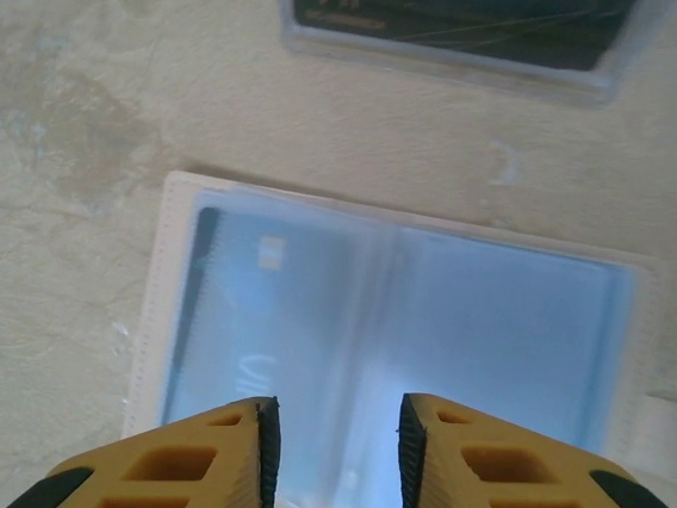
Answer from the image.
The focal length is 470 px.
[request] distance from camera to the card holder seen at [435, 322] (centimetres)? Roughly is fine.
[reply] About 15 centimetres.
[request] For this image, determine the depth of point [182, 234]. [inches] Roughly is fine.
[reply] About 7 inches.
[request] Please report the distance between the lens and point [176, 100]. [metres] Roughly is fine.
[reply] About 0.17 metres.
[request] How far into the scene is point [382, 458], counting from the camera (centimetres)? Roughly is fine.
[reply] About 15 centimetres.
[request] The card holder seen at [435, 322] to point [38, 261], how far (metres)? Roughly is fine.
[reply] About 0.15 metres.
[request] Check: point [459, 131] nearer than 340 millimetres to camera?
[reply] Yes.
